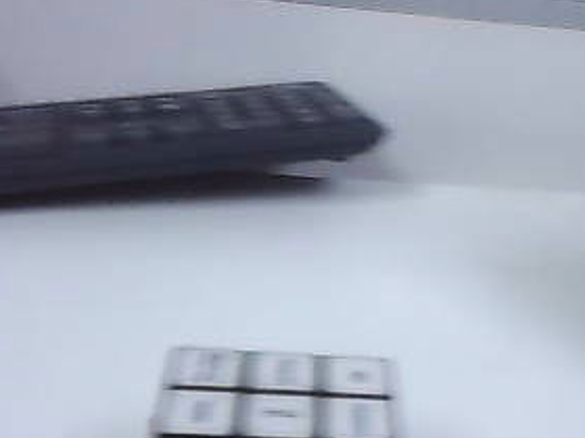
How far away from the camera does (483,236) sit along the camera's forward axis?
46.6cm

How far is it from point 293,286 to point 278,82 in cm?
20.6

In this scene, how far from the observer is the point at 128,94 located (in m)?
0.592

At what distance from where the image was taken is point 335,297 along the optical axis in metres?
0.398

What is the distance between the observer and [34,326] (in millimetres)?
360

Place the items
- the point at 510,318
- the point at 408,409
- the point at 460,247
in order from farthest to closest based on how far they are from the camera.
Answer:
the point at 460,247, the point at 510,318, the point at 408,409

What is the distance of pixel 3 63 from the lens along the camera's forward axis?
1.924ft

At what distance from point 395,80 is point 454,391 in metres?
0.286

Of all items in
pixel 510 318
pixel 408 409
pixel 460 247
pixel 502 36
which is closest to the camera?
pixel 408 409

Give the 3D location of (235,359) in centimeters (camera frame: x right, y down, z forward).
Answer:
(-1.5, 3.7, 25.2)

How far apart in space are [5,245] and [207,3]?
0.217 meters

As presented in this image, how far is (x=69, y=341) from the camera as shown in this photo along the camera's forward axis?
0.352 meters

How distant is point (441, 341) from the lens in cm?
37.1

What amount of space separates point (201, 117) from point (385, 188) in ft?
0.337

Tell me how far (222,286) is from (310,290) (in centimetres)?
3.6

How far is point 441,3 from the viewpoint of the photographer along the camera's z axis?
1.861 feet

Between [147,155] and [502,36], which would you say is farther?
[502,36]

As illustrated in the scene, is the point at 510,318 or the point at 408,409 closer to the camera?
the point at 408,409

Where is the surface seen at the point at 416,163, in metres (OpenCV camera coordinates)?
(0.079, -0.036, 0.603)

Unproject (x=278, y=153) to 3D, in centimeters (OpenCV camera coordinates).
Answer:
(-0.6, -3.2, 46.8)

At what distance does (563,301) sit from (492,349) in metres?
0.059

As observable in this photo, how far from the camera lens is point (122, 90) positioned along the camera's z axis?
59.1 centimetres
